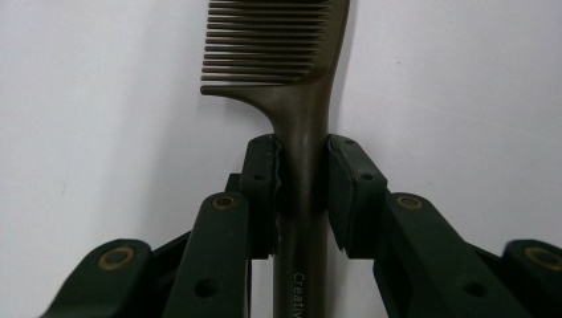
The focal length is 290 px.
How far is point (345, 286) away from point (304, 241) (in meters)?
0.037

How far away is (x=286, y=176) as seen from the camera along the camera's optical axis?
9.0cm

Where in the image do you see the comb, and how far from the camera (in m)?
(301, 100), 0.089 m

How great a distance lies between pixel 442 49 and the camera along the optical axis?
0.350 ft

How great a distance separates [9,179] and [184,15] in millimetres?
100

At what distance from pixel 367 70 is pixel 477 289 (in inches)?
3.23

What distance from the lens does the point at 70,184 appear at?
11.7 cm

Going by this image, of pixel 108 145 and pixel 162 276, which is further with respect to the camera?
pixel 108 145

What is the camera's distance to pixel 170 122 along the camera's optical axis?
114 millimetres

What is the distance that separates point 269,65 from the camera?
0.296ft

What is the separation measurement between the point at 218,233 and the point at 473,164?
0.098 meters

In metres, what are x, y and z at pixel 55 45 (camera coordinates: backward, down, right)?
(-0.116, -0.046, -0.092)

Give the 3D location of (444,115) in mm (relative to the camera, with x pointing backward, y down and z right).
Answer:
(-107, -16, 61)

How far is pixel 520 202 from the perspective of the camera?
0.106 m

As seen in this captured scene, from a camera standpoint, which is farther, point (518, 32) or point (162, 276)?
point (518, 32)

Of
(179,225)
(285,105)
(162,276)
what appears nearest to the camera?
(162,276)

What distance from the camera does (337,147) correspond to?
0.089 meters

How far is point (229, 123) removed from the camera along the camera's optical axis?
0.369ft
